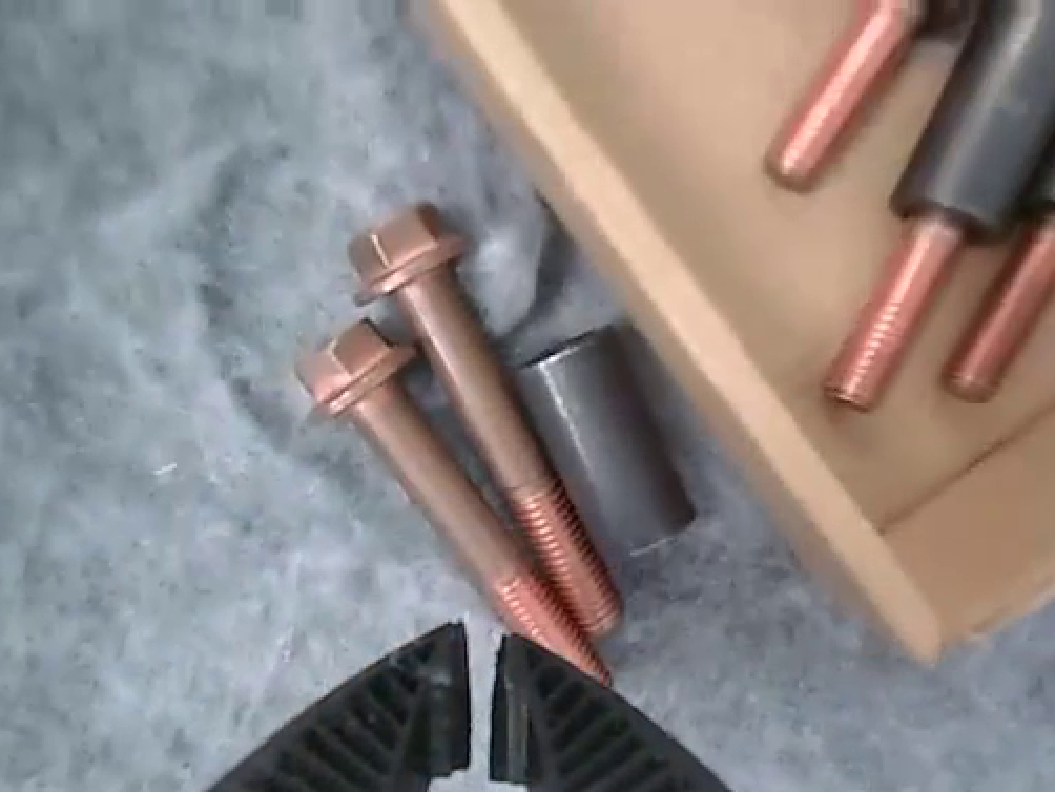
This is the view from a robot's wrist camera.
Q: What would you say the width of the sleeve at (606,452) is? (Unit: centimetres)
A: 1.8 cm
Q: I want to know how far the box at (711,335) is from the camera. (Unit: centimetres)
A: 12.1 cm
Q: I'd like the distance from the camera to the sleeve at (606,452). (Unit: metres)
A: 0.152 m
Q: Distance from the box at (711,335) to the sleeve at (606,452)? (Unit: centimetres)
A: 3.6 cm
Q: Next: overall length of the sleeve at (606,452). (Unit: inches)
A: 1.4 in
